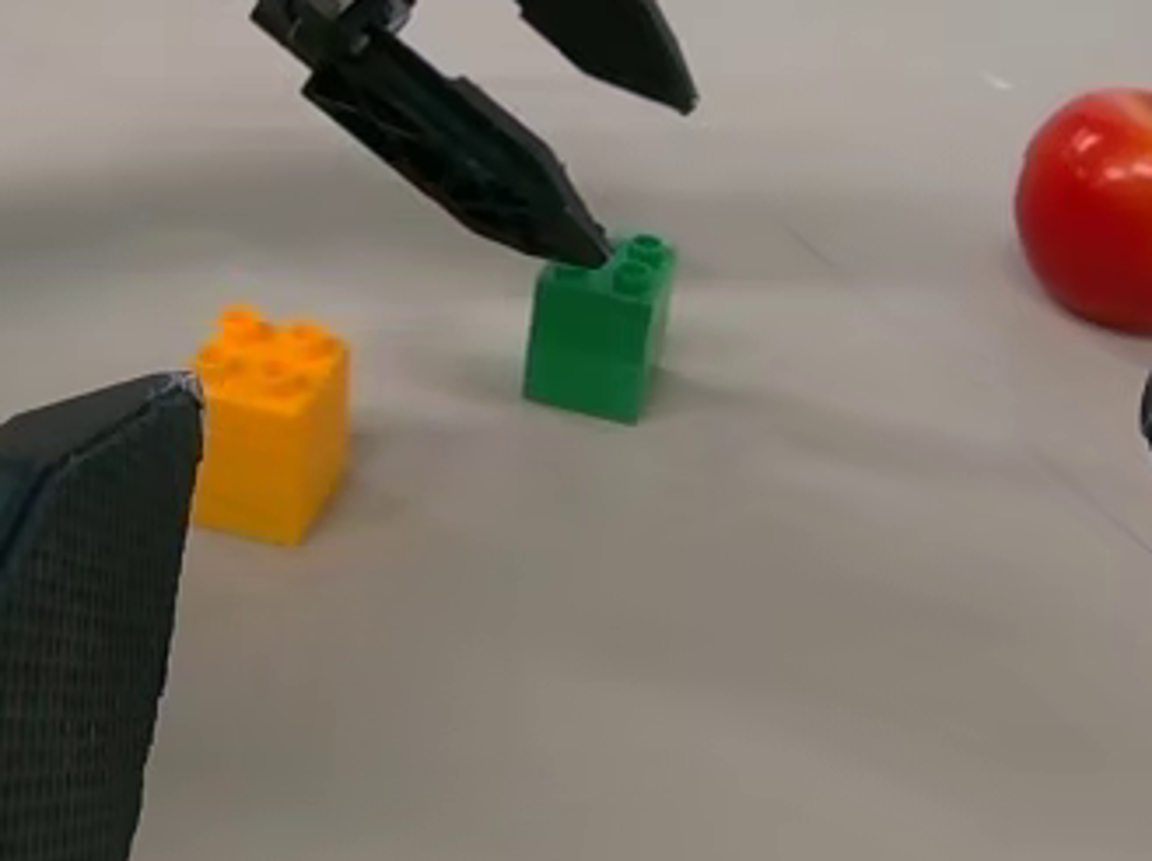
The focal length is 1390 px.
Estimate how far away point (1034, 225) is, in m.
0.42
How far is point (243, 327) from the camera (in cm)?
29.1
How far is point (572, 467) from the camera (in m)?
0.33
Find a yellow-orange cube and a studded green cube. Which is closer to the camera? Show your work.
Yellow-orange cube: pixel (274, 376), depth ≈ 27.8 cm
Studded green cube: pixel (604, 320), depth ≈ 33.4 cm
Compare the depths: 27.8 < 33.4
Answer: yellow-orange cube
